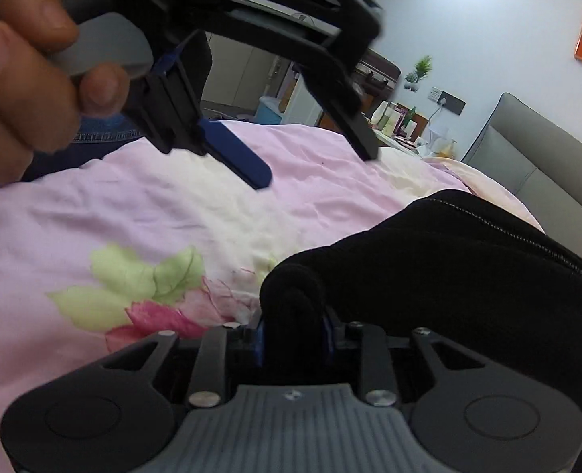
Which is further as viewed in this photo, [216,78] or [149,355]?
[216,78]

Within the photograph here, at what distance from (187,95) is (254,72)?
2.946m

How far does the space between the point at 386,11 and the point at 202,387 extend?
2.514m

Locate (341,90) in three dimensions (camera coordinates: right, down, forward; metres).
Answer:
(0.021, -0.062, 0.115)

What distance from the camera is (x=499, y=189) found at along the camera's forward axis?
759mm

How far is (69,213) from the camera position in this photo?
17.1 centimetres

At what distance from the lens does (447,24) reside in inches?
52.73

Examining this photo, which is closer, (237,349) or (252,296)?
(237,349)

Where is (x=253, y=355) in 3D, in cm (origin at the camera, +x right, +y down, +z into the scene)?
(-1.2, 3.8, 9.1)

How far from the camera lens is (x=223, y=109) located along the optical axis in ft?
8.902

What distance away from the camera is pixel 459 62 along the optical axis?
1.326 m

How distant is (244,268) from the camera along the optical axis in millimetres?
207

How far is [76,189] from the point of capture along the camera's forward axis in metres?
0.192

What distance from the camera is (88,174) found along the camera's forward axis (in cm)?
21.4

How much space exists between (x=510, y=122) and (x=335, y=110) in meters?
1.418

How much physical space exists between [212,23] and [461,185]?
2.741 ft

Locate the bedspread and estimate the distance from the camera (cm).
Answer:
(97,212), 18.6 cm

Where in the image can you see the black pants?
(458,276)

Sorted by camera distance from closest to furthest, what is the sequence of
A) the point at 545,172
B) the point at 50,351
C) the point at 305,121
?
the point at 50,351 → the point at 545,172 → the point at 305,121
